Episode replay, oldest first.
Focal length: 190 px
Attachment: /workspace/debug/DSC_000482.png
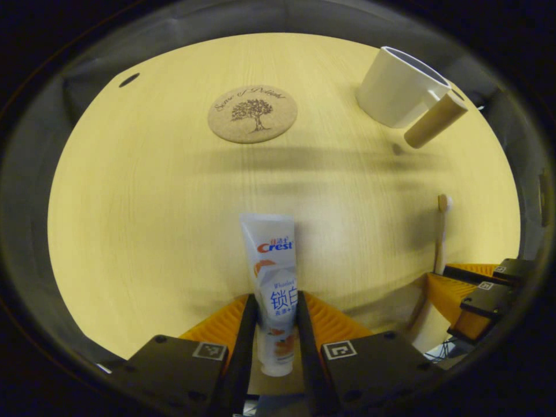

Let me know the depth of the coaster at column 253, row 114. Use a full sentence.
The camera depth at the coaster at column 253, row 114 is 18.4 centimetres.
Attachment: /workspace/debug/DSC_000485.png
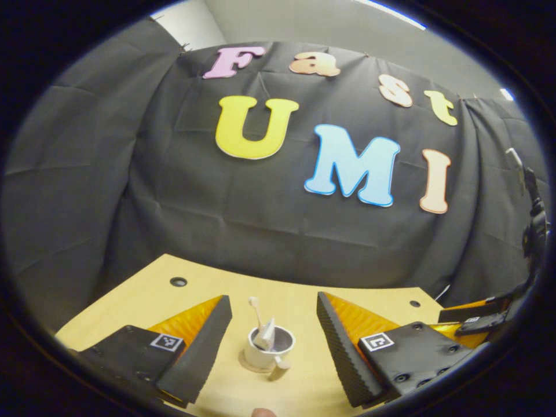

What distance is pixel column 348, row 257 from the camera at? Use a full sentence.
From the lens, pixel column 348, row 257 is about 78.9 centimetres away.
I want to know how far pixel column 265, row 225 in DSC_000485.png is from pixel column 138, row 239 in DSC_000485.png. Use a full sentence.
Pixel column 265, row 225 in DSC_000485.png and pixel column 138, row 239 in DSC_000485.png sit about 75.4 centimetres from each other.
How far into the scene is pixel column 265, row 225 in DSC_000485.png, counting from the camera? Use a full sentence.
Seen from the camera, pixel column 265, row 225 in DSC_000485.png lies at a depth of 82.1 centimetres.
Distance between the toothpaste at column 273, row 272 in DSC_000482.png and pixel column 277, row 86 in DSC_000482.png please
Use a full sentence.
The real-world distance between the toothpaste at column 273, row 272 in DSC_000482.png and pixel column 277, row 86 in DSC_000482.png is approximately 25.5 centimetres.
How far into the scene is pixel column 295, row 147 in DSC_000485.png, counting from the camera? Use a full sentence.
From the lens, pixel column 295, row 147 in DSC_000485.png is about 80.2 centimetres away.
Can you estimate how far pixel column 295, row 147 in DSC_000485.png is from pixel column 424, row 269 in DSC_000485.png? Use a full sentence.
The real-world distance between pixel column 424, row 269 in DSC_000485.png and pixel column 295, row 147 in DSC_000485.png is approximately 102.2 centimetres.
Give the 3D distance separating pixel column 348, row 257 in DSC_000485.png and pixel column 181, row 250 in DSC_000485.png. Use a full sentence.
From pixel column 348, row 257 in DSC_000485.png to pixel column 181, row 250 in DSC_000485.png it is 82.5 centimetres.
